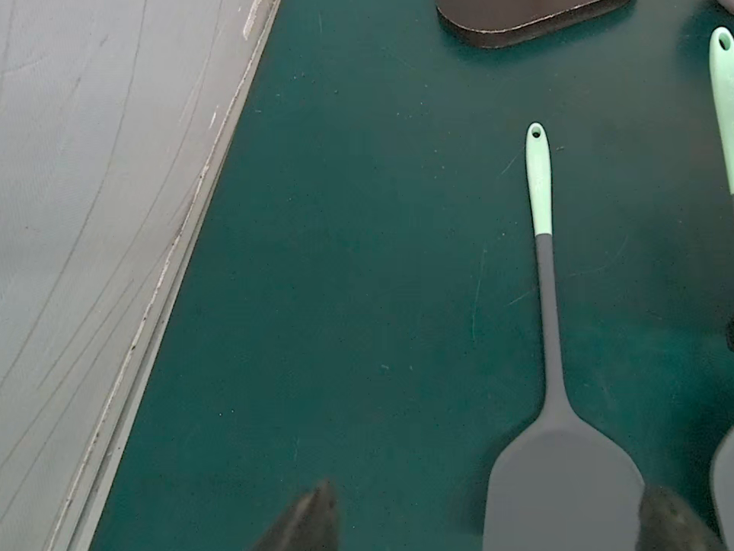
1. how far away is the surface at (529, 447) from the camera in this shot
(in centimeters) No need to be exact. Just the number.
30
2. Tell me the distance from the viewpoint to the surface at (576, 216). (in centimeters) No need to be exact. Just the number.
36
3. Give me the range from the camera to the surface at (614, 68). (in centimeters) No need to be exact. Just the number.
41
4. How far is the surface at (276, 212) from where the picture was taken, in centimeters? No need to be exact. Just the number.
44
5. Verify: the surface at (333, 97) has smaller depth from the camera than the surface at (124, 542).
No.
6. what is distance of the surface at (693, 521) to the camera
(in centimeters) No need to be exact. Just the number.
8
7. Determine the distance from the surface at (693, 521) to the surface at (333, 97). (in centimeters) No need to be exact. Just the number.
46
